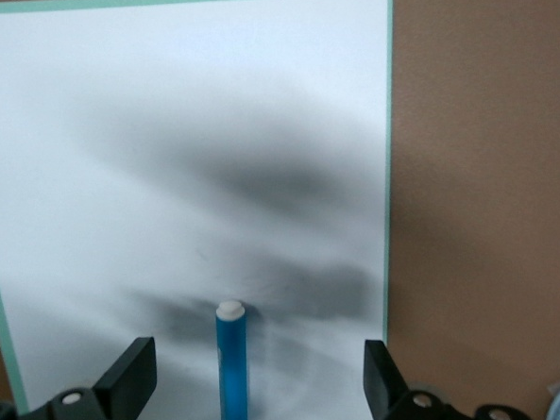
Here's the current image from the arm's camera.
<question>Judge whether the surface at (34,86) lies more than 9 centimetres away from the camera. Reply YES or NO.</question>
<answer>YES</answer>
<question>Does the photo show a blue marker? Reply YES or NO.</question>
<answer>YES</answer>
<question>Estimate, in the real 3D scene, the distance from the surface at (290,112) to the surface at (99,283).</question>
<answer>Approx. 13.7 centimetres</answer>
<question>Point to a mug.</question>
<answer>No mug in this image</answer>
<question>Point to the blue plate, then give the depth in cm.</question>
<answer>No blue plate in view</answer>
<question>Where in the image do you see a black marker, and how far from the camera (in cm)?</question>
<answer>Not found</answer>
